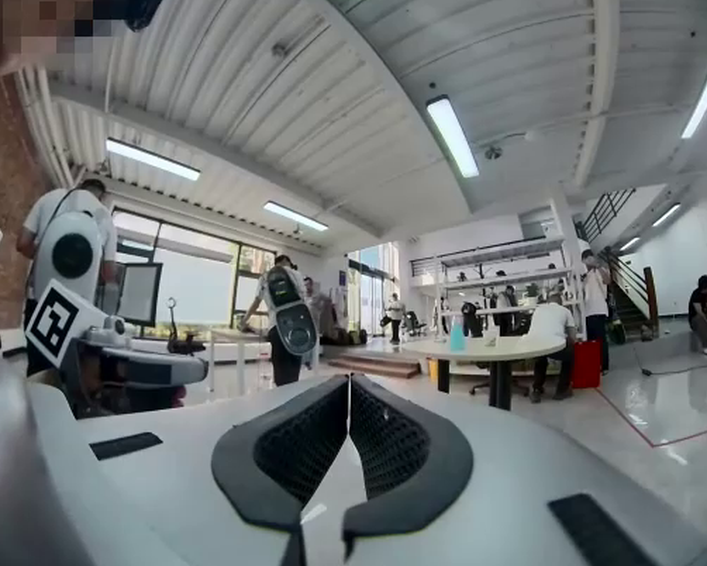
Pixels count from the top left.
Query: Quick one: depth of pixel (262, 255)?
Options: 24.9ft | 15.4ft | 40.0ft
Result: 15.4ft
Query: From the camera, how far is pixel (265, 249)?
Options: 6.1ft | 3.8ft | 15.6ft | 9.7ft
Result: 15.6ft
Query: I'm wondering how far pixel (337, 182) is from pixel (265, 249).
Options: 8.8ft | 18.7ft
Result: 8.8ft
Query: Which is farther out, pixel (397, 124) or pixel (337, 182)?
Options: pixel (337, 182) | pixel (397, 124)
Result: pixel (337, 182)
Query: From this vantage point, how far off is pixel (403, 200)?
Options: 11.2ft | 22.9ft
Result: 11.2ft
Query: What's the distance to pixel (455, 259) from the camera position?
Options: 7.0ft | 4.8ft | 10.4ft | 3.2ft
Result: 10.4ft
